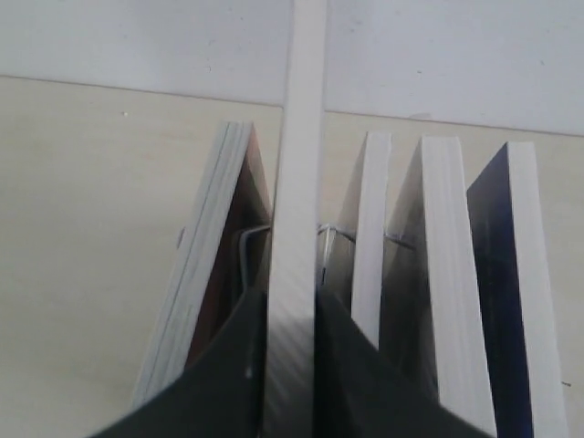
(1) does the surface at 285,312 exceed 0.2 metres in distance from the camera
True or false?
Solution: False.
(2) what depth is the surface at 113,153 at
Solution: 0.483 metres.
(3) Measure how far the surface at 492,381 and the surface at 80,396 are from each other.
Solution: 0.318 metres.
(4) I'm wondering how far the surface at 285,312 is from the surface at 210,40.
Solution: 0.386 metres.
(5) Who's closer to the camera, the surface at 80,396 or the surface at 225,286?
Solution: The surface at 225,286.
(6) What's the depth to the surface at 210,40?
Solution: 0.435 metres.
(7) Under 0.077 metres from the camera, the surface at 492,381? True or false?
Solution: False.
